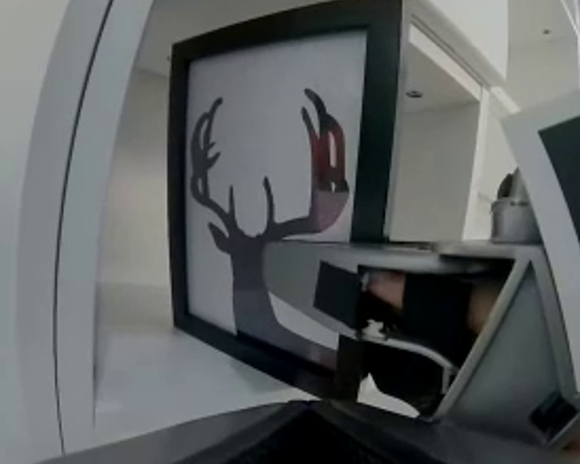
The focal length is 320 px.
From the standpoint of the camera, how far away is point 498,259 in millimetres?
65

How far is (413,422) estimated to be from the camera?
78 mm

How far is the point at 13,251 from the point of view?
0.10 meters

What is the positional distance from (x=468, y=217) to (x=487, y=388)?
221 mm

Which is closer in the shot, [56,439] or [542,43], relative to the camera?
[56,439]

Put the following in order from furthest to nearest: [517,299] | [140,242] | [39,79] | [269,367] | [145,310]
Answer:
1. [140,242]
2. [145,310]
3. [269,367]
4. [39,79]
5. [517,299]

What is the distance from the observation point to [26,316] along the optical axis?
0.335 ft

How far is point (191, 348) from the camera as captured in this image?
207 mm

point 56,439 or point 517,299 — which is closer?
point 517,299

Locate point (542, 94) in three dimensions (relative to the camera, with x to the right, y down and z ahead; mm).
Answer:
(518, -291, 525)

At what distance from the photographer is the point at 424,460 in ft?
0.20

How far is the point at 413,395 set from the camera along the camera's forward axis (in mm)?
114

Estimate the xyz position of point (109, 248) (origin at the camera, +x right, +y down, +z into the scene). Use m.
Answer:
(-0.196, 0.017, 0.322)

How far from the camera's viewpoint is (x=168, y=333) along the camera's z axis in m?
0.23

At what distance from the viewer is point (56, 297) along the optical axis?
0.11 meters

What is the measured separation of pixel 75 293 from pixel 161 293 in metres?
0.22

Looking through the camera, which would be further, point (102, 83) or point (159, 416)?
point (159, 416)

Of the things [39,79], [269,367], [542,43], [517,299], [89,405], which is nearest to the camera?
[517,299]

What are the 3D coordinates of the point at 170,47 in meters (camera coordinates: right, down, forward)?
(-0.106, -0.163, 0.254)

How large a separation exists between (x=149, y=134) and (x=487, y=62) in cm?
33.4

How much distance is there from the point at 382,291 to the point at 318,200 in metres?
0.06

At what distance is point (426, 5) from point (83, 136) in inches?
8.37
